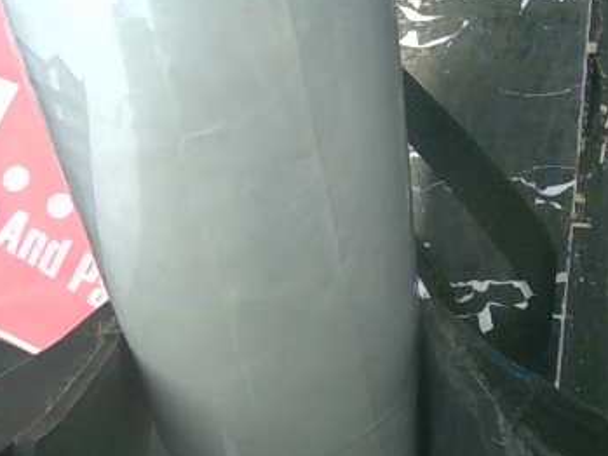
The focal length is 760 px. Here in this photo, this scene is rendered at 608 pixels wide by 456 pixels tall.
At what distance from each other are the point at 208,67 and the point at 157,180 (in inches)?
0.63

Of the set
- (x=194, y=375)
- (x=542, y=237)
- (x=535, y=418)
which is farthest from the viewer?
(x=542, y=237)

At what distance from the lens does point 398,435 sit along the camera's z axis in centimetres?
12.3

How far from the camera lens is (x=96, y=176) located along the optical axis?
0.097 m

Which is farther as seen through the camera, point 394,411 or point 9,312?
point 9,312

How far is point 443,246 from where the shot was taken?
29.0 cm

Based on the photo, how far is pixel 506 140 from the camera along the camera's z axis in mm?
287

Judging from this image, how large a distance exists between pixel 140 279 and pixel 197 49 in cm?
3.4

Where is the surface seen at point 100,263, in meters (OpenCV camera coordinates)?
(-0.029, 0.005, 0.108)

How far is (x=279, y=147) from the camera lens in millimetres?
93

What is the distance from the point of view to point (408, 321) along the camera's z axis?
11.9cm

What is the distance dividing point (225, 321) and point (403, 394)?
0.035 metres

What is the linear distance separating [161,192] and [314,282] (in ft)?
0.079

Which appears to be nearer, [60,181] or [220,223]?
[220,223]

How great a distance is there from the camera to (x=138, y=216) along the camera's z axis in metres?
0.097

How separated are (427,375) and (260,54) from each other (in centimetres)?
6.8

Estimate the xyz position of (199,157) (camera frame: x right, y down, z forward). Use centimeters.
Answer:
(-1.3, -0.9, 9.1)

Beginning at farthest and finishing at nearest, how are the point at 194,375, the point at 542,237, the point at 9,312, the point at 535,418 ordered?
the point at 9,312
the point at 542,237
the point at 194,375
the point at 535,418

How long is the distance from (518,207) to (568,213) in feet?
0.059

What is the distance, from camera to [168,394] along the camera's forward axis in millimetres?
114

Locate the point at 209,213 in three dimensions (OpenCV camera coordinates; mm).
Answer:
(-12, -2, 95)

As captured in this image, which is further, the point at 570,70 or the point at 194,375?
the point at 570,70

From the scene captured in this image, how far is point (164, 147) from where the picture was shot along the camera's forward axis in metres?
0.091
